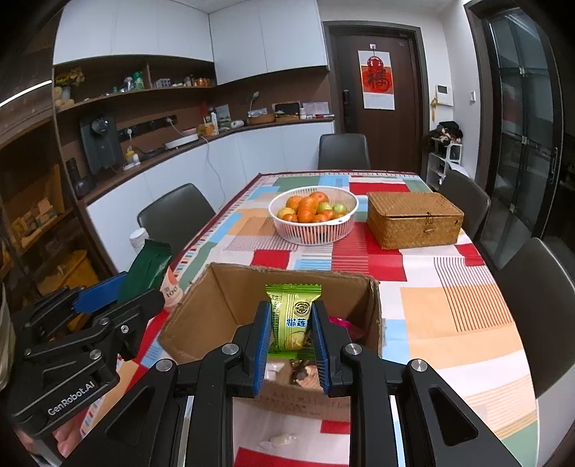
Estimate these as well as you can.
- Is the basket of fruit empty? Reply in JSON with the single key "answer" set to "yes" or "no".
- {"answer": "no"}
- Looking at this photo, is the open cardboard box at 223,301 farther from the camera than the small lime-green snack at 293,316? Format: JSON
- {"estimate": true}
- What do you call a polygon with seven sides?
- A heptagon
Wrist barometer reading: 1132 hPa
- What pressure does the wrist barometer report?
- The wrist barometer reports 1132 hPa.
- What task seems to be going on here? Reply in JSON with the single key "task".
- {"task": "moving packets into or out of an open cardboard box on a table"}
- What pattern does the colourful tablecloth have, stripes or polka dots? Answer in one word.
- Stripes
